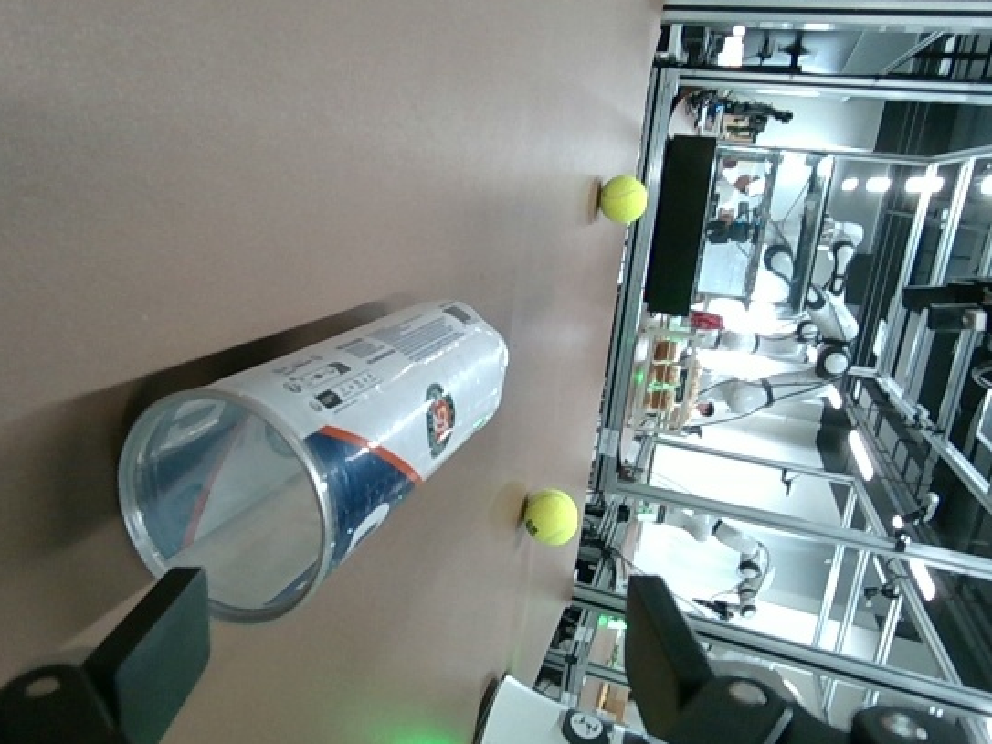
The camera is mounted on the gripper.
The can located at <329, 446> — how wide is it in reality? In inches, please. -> about 2.8in
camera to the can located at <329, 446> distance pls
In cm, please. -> about 21.8cm
